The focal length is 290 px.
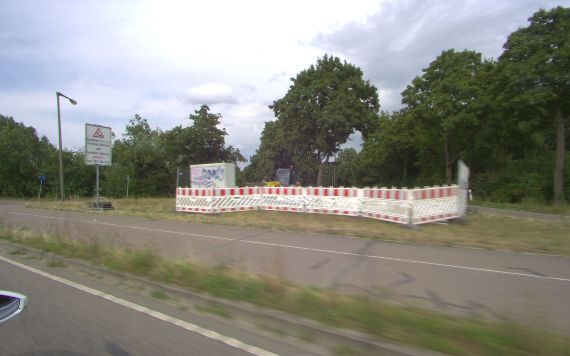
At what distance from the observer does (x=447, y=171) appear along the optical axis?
97.5ft

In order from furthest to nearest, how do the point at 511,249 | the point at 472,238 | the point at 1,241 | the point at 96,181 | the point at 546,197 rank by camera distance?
1. the point at 96,181
2. the point at 546,197
3. the point at 1,241
4. the point at 472,238
5. the point at 511,249

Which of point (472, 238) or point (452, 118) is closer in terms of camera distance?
point (472, 238)

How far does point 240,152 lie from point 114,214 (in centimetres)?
2494

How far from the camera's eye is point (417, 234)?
7.36m

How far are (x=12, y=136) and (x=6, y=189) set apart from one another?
6.41m

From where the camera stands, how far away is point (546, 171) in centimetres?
1935

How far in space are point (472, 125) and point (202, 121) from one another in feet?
91.1

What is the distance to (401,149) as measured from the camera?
39.8 metres

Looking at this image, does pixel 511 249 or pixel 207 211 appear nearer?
pixel 511 249

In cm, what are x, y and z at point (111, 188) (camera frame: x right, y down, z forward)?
(-2014, 61, 3381)

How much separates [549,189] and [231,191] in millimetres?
20668

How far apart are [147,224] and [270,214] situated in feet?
14.6

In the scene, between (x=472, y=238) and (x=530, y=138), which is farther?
(x=530, y=138)

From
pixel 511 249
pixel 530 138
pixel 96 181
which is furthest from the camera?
pixel 96 181

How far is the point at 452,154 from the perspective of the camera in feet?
114

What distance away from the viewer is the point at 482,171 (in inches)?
1154

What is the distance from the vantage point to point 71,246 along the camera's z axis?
5.93 m

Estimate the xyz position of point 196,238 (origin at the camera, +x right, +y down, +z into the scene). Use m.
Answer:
(-2.31, 1.36, 7.55)

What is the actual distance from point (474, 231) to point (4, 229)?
13125mm

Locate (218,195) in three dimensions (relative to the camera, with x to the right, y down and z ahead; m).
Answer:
(-2.71, 0.46, 11.84)

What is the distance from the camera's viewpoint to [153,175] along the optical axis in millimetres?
37028

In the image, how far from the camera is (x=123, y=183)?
3407cm
